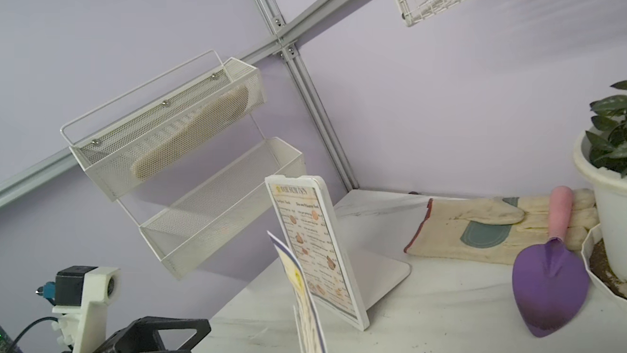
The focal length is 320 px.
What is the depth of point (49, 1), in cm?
54.2
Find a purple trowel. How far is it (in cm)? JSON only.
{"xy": [551, 280], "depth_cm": 35.2}
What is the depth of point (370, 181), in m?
0.85
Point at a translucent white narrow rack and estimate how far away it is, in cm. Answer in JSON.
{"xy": [224, 193], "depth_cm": 70.4}
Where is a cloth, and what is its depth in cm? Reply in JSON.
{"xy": [465, 229], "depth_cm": 51.2}
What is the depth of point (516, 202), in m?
0.50
